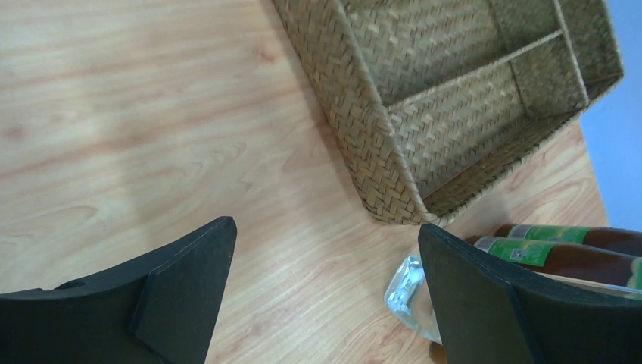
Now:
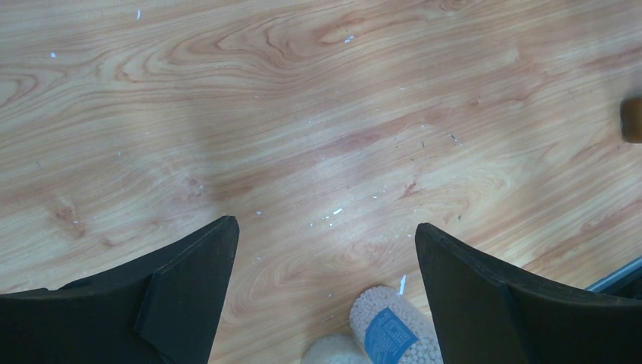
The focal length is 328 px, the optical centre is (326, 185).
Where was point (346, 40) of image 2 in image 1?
out of view
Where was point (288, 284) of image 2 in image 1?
out of view
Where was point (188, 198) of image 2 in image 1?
out of view
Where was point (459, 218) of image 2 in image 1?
out of view
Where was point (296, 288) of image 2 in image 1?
out of view
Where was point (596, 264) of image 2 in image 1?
out of view
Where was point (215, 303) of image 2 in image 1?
on the gripper
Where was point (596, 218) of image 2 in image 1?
out of view
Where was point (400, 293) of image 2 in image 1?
out of view
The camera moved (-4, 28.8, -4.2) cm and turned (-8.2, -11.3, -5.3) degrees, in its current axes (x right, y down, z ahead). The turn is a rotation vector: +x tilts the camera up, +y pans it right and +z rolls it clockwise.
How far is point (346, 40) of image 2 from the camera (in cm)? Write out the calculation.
Match in image 1: out of view, so can't triangulate
Estimated depth ≈ 28.4 cm
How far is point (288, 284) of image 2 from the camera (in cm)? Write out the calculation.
Match in image 1: out of view, so can't triangulate
Estimated depth ≈ 29.2 cm
